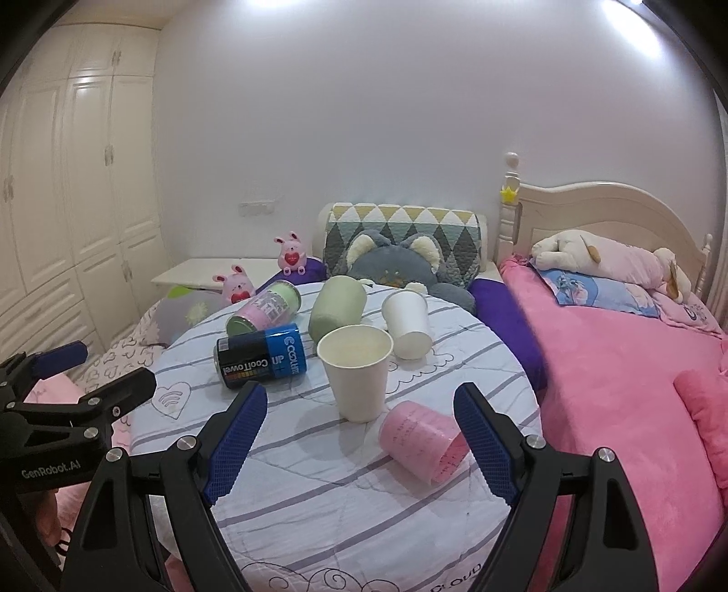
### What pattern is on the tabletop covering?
It is white with dark wavy stripes, plus some heart and cloud-like line drawings.

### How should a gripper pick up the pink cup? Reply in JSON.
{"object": "pink cup", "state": "lying on its side", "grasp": "close the jaws gently across its sides", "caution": "use light force, as it may crush or roll"}

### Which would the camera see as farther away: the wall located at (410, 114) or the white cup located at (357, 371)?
the wall

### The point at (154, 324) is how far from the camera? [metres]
1.11 m

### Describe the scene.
A round table covered with a striped cloth holds several cups and cylindrical containers, with black gripper parts in the foreground. Behind it is a bedroom with a pink-covered bed, plush toys, cushions and tall white cabinets against a pale wall.

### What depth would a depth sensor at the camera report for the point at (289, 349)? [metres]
0.32 m

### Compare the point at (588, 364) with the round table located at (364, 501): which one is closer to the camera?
the round table located at (364, 501)

